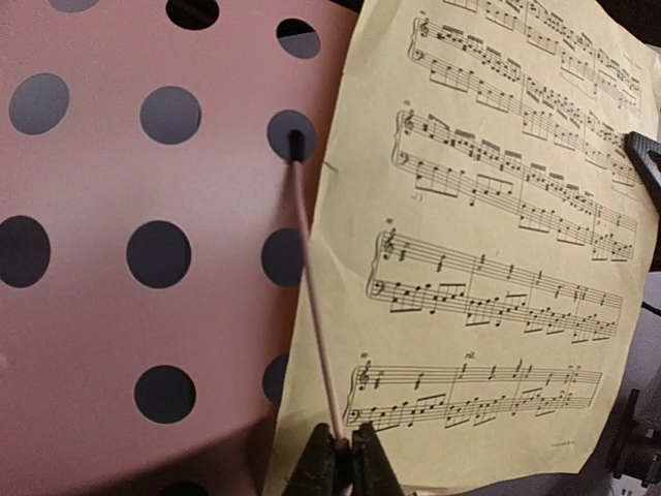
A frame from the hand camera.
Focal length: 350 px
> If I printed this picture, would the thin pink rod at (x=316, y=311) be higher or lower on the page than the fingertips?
higher
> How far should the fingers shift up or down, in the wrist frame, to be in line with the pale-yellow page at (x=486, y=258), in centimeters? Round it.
3 cm up
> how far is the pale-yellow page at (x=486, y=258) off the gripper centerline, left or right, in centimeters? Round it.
6 cm right
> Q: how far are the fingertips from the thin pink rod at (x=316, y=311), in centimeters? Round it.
4 cm
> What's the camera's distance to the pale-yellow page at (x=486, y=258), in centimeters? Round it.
13 cm
